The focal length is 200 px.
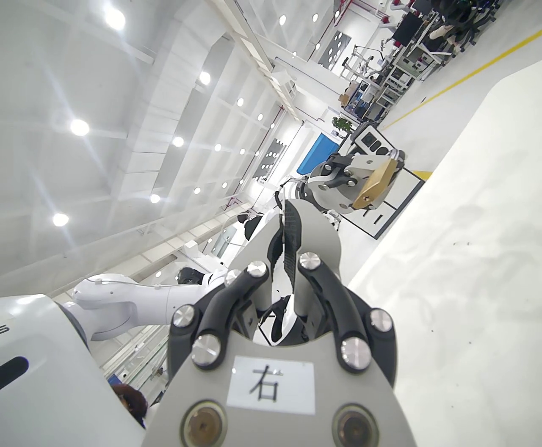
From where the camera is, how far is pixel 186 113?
149.36 inches

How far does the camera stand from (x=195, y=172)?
16.101ft

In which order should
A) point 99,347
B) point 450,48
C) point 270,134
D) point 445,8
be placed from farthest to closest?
1. point 270,134
2. point 99,347
3. point 450,48
4. point 445,8

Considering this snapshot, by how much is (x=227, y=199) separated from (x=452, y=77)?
5973mm

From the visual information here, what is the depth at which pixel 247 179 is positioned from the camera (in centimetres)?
664.0

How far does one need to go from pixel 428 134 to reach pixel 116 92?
432.7 centimetres

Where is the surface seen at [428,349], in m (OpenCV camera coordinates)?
(0.186, 0.168, 0.236)

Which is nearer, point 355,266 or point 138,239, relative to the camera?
point 355,266

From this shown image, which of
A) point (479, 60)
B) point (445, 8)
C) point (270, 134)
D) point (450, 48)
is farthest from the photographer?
point (270, 134)

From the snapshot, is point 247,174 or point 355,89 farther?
point 247,174

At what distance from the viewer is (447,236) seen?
1.030 feet

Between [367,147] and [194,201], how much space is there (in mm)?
5801

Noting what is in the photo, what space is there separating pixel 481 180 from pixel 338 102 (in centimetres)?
584.1

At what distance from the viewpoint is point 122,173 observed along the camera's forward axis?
3.312 metres

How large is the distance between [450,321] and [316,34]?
787.8 cm

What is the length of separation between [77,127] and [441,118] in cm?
481.4

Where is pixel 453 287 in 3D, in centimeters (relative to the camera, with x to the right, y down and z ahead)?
(23.0, 9.7, 25.4)

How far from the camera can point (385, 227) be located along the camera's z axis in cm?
230.2

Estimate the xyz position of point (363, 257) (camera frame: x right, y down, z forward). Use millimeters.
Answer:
(1032, 523, 2397)

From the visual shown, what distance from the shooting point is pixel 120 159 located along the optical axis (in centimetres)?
315.5

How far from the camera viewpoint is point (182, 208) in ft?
17.209

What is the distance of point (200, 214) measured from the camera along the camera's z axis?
606.2cm

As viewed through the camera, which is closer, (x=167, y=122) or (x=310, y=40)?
(x=167, y=122)
